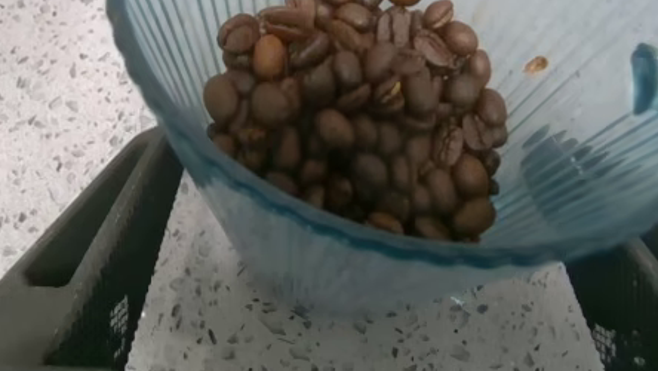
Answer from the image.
Out of pixel (x=185, y=224) and pixel (x=125, y=301), which is closer in? -> pixel (x=125, y=301)
Out of pixel (x=519, y=45) and pixel (x=495, y=331), which is closer in? -> pixel (x=519, y=45)
Out of pixel (x=126, y=104) and pixel (x=338, y=107), which is closer in? -> pixel (x=338, y=107)
How far do you reckon pixel (x=338, y=107) is from pixel (x=126, y=104)? -> 3.7 inches
Depth reading at pixel (x=500, y=134)? -> 5.0 inches
I'd like to know the distance between pixel (x=185, y=224) and pixel (x=125, y=301). -> 2.6 inches
If you stretched a string from pixel (x=500, y=134) straight to pixel (x=495, y=331), how long would it be? -> 2.6 inches
